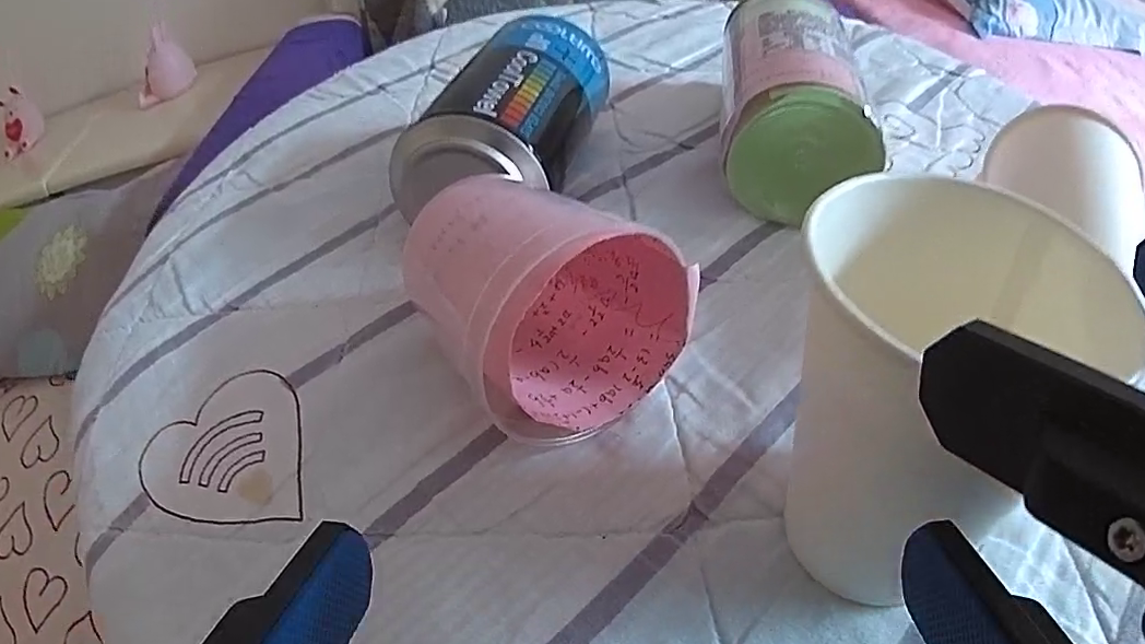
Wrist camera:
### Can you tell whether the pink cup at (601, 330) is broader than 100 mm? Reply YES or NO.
NO.

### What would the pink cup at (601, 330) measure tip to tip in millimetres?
89 mm.

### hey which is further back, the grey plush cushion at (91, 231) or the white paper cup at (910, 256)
The grey plush cushion.

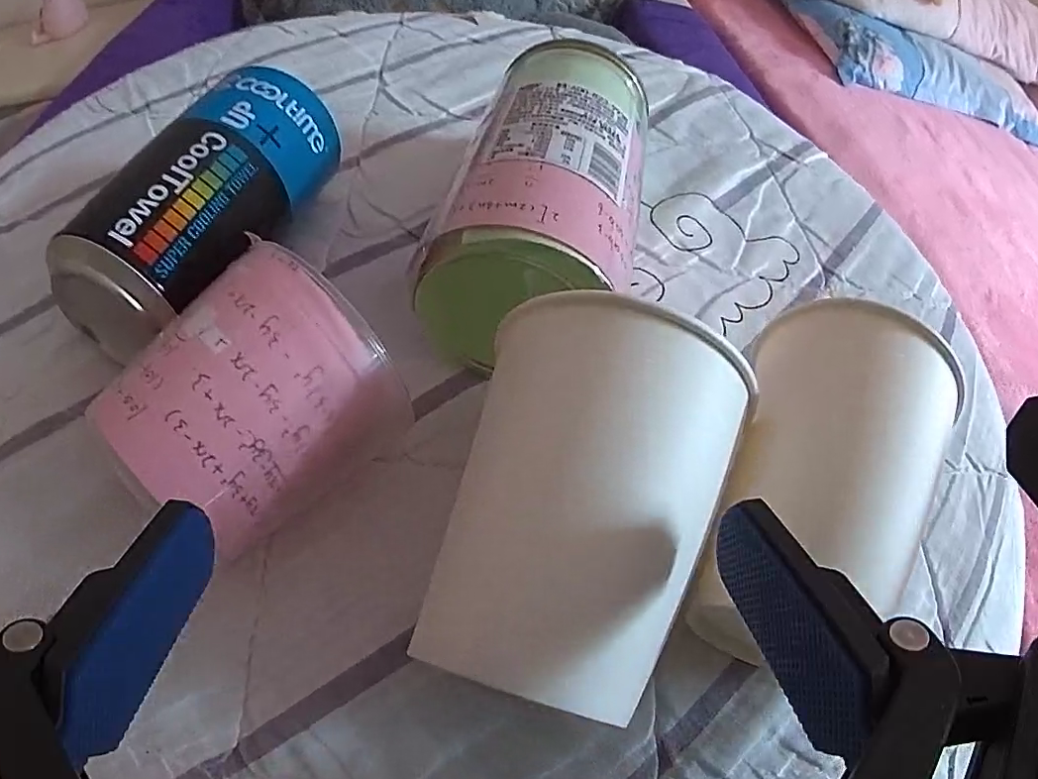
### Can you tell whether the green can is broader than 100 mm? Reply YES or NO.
NO.

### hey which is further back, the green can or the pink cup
The green can.

